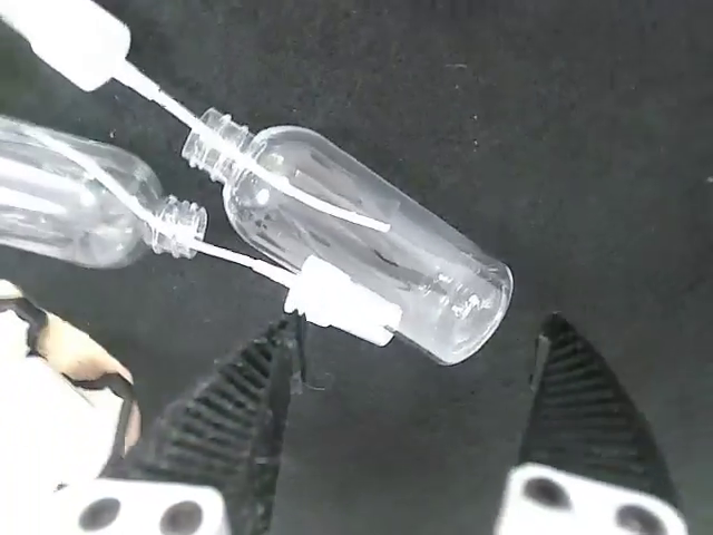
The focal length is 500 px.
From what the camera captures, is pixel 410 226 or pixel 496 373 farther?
pixel 496 373

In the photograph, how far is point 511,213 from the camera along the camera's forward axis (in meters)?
0.176

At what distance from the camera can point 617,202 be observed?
0.171 m

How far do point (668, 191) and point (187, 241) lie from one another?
6.39 inches

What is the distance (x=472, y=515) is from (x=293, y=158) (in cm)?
19.8

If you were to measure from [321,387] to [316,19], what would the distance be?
14.6cm

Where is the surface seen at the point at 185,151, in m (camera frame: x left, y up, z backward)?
(0.057, 0.038, -0.175)

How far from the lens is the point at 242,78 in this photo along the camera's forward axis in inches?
6.41

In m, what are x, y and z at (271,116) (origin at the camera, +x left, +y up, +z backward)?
(0.026, 0.048, -0.168)

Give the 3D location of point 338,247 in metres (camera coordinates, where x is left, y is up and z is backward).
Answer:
(0.004, 0.005, -0.177)

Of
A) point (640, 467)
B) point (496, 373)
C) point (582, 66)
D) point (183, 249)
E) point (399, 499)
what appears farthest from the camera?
point (399, 499)

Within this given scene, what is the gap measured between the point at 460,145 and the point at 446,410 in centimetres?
11.7

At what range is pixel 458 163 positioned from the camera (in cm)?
17.0

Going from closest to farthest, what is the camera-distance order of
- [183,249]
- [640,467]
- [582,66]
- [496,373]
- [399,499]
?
[640,467], [582,66], [183,249], [496,373], [399,499]

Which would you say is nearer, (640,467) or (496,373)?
(640,467)

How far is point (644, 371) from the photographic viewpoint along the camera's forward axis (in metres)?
0.202

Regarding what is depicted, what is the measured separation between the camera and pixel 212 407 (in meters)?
0.098

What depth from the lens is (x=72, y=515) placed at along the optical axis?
73 millimetres

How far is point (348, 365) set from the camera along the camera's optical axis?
0.215 m

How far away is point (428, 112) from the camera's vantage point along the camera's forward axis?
163 millimetres

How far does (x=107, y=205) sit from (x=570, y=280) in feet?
0.533

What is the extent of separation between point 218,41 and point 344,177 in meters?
0.057

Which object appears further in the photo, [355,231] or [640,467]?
[355,231]
